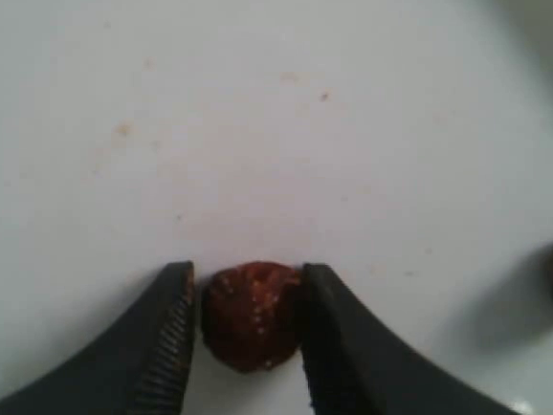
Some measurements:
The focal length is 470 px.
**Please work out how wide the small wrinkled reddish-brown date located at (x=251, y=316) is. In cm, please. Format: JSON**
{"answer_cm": 2.4}

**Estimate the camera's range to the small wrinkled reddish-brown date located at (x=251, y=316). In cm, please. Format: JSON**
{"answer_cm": 10.5}

